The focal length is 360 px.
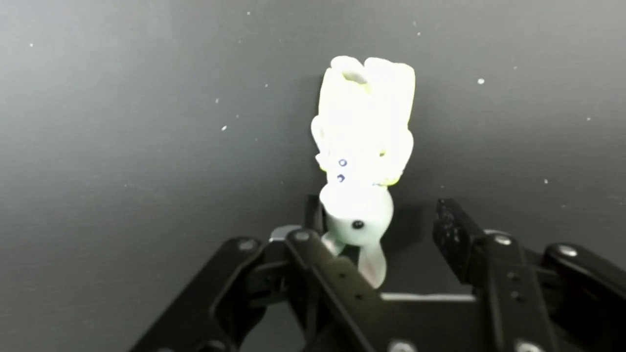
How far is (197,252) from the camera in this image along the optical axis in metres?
0.184

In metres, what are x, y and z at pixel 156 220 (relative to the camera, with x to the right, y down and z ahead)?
(-0.080, 0.021, 0.180)

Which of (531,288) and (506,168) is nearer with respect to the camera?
(531,288)

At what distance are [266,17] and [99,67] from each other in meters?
0.080

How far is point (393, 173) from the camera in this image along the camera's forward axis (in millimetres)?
151

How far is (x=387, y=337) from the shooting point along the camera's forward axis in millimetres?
72

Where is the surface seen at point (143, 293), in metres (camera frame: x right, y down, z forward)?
(-0.091, 0.061, 0.190)

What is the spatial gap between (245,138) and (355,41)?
0.220 ft

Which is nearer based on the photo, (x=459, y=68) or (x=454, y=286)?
(x=459, y=68)

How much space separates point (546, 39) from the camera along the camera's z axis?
161 mm

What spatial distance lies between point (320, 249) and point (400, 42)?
4.03 inches

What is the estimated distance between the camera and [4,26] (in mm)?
160

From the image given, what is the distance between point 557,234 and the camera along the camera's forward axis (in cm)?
18.2

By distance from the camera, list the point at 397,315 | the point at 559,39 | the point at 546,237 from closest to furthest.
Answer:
the point at 397,315 → the point at 559,39 → the point at 546,237

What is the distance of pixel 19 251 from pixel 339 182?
169mm

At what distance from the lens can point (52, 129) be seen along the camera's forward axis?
0.558 ft

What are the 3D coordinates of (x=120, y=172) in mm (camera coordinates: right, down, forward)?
(-95, -2, 175)

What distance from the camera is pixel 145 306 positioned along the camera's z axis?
192 mm

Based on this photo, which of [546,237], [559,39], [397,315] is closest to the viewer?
[397,315]

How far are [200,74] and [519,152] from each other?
0.508ft

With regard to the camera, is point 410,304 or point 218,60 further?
point 218,60

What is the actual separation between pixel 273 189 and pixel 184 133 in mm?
50

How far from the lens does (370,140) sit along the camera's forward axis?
0.148 meters
